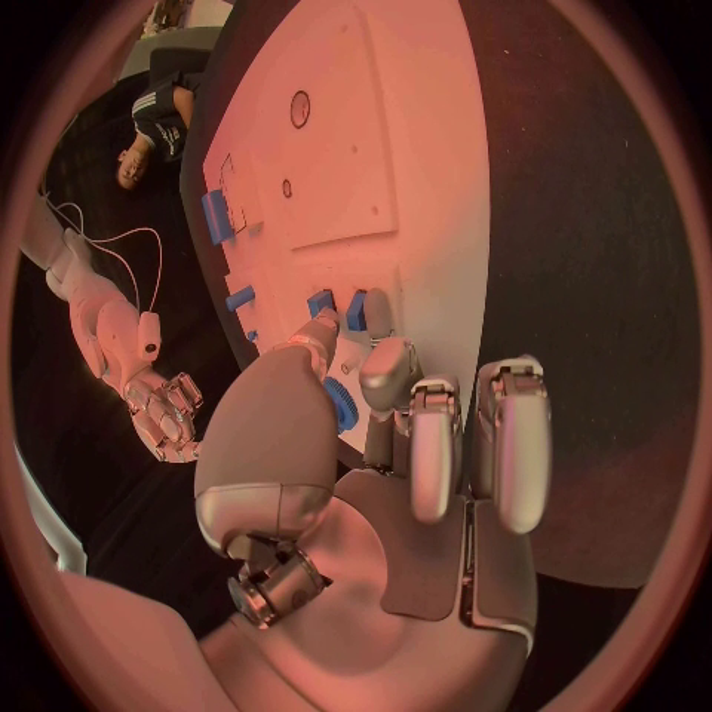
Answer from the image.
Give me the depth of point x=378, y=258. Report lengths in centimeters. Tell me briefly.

In camera coordinates, point x=378, y=258 has a depth of 13.1 cm.

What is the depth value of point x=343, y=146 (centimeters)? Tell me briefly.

From the viewpoint of this photo, point x=343, y=146 is 9.9 cm away.

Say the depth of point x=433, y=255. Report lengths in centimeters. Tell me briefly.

Point x=433, y=255 is at a depth of 10.9 cm.

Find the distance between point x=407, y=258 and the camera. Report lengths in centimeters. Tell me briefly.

Measured from the camera, point x=407, y=258 is 12.0 cm away.

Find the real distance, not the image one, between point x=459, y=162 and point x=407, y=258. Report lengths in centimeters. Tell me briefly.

As the crow flies, point x=459, y=162 to point x=407, y=258 is 5.6 cm.

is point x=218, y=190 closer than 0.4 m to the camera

Yes

